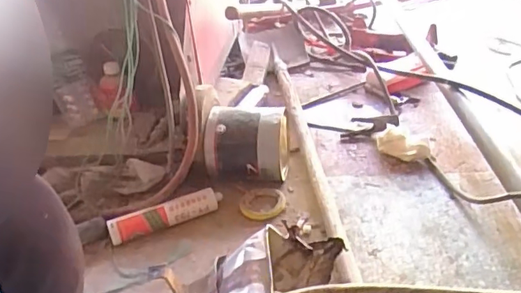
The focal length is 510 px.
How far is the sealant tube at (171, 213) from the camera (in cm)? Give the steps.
Endpoints: (108, 234), (219, 195)
Actual size ≈ 22.9 cm
Size in the image = sqrt((219 - 108)^2 + (234 - 195)^2) = 118 px
Distance from the camera = focal length * actual size / size in the image = 510 * 22.9 / 118 = 99.0 cm
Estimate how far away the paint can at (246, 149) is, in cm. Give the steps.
Endpoints: (203, 143), (288, 143)
Actual size ≈ 18.6 cm
Size in the image = 288 - 203 = 85 px
Distance from the camera = focal length * actual size / size in the image = 510 * 18.6 / 85 = 111.6 cm
